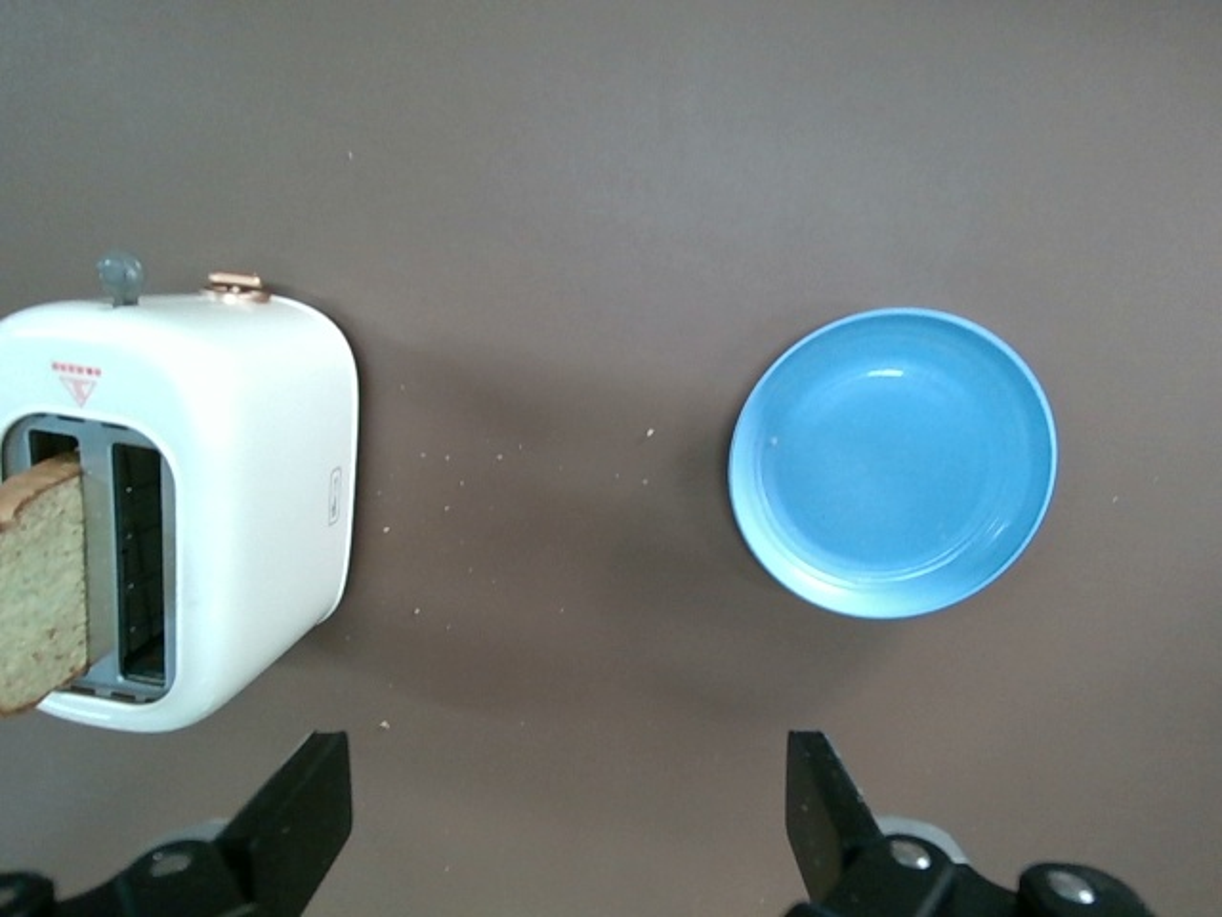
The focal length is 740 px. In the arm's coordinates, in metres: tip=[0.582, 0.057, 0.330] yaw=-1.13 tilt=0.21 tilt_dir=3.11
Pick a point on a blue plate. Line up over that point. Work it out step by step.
Blue plate: pixel (892, 449)
Where the gripper would land: (650, 421)
Gap right in the image ≈ 0.156 m
Gap up in the image ≈ -0.017 m
Image right, in the arm's axes = (cos(yaw), sin(yaw)) = (cos(-1.13), sin(-1.13)) = (0.427, -0.904)
Image up, in the arm's axes = (-sin(yaw), cos(yaw)) = (0.904, 0.427)
Move = gap right × image right + gap up × image up = 0.156 × (0.427, -0.904) + (-0.017) × (0.904, 0.427) = (0.051, -0.148) m
New position = tip + move = (0.582, 0.057) + (0.051, -0.148) = (0.633, -0.091) m
Length of the move = √(0.051² + (-0.148)²) = 0.157 m
Lined up to begin with (within 0.02 m)? 0.157 ≥ 0.02, so no
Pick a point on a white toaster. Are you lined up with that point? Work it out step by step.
White toaster: pixel (205, 405)
Where the gripper would land: (650, 421)
Gap right in the image ≈ -0.200 m
Gap up in the image ≈ 0.041 m
Image right, in the arm's axes = (cos(yaw), sin(yaw)) = (cos(-1.13), sin(-1.13)) = (0.427, -0.904)
Image up, in the arm's axes = (-sin(yaw), cos(yaw)) = (0.904, 0.427)
Move = gap right × image right + gap up × image up = -0.200 × (0.427, -0.904) + 0.041 × (0.904, 0.427) = (-0.048, 0.198) m
New position = tip + move = (0.582, 0.057) + (-0.048, 0.198) = (0.534, 0.255) m
Length of the move = √((-0.048)² + 0.198²) = 0.204 m
Lined up (within 0.02 m)? 0.204 ≥ 0.02, so no
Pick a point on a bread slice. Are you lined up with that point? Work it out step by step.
Bread slice: pixel (44, 616)
Where the gripper would land: (650, 421)
Gap right in the image ≈ -0.277 m
Gap up in the image ≈ -0.054 m
Image right, in the arm's axes = (cos(yaw), sin(yaw)) = (cos(-1.13), sin(-1.13)) = (0.427, -0.904)
Image up, in the arm's axes = (-sin(yaw), cos(yaw)) = (0.904, 0.427)
Move = gap right × image right + gap up × image up = -0.277 × (0.427, -0.904) + (-0.054) × (0.904, 0.427) = (-0.167, 0.227) m
New position = tip + move = (0.582, 0.057) + (-0.167, 0.227) = (0.415, 0.284) m
Length of the move = √((-0.167)² + 0.227²) = 0.282 m
Lined up (within 0.02 m)? 0.282 ≥ 0.02, so no
